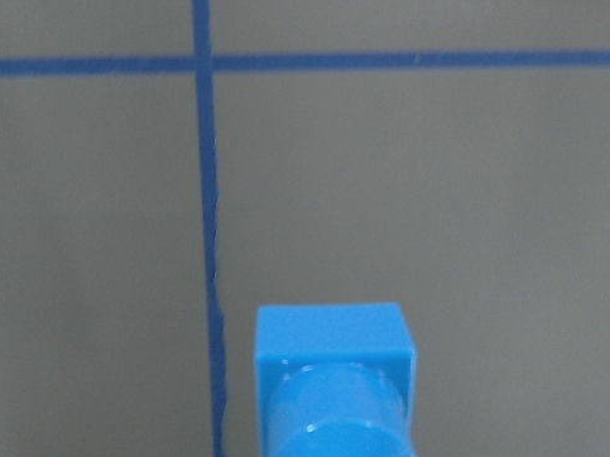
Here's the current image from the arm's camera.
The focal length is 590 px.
Query: If you measured straight from the spot at (x=219, y=447) to the spot at (x=337, y=18) with a ruler, what would you get? A rough figure will do.
Result: about 10 inches
Query: How far away from the viewer does the spot at (x=337, y=18) sit? A rough figure will do.
Result: about 14 inches
Query: what depth is the spot at (x=219, y=447) at
A rough figure will do.
Result: about 14 inches
Query: How much is the distance from the spot at (x=571, y=355) to the spot at (x=99, y=399)? A rough figure will do.
Result: about 12 inches
Query: For this image, determine the depth of the spot at (x=109, y=72). A rough figure will do.
Result: about 13 inches
Query: Now find how far the spot at (x=131, y=48) is from the spot at (x=495, y=129). A rough figure will do.
Result: about 9 inches
